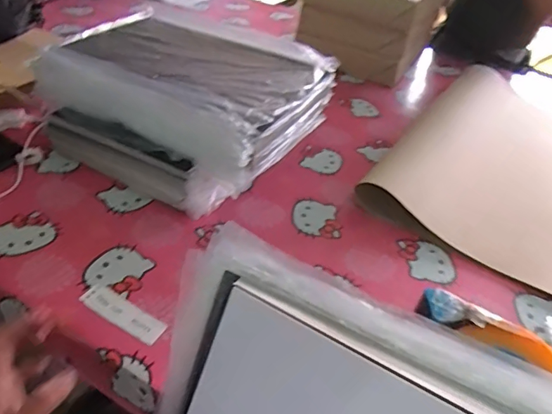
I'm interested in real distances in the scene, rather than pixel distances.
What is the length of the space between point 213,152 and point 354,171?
0.925ft

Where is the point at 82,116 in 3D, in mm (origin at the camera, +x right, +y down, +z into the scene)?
(-298, -139, 718)

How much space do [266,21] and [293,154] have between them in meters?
0.724

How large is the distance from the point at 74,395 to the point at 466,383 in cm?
85.9

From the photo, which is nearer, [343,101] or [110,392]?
[110,392]

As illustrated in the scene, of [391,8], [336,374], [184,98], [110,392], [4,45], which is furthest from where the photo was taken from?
[391,8]

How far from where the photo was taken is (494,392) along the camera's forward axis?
0.352 meters

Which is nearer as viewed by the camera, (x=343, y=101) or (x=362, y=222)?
(x=362, y=222)

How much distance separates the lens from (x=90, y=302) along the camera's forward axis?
21.23 inches

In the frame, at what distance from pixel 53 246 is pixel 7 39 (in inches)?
19.78

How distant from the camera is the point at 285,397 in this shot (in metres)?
0.401

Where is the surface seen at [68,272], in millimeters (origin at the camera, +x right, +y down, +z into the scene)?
(-251, 80, 566)

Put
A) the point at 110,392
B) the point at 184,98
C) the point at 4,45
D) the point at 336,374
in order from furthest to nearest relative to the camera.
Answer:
1. the point at 4,45
2. the point at 184,98
3. the point at 110,392
4. the point at 336,374

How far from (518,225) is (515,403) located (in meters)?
0.410

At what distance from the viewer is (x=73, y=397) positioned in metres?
0.960

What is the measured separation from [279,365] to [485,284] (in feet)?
1.236

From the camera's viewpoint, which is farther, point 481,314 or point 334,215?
point 334,215

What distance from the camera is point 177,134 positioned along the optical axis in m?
0.686

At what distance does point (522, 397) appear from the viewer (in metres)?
0.351

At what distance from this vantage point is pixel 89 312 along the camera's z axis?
20.91 inches

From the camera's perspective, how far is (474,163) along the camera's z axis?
0.776 meters

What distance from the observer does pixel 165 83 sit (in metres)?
0.704

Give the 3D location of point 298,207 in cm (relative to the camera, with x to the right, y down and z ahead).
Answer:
(3.2, 0.0, 72.5)
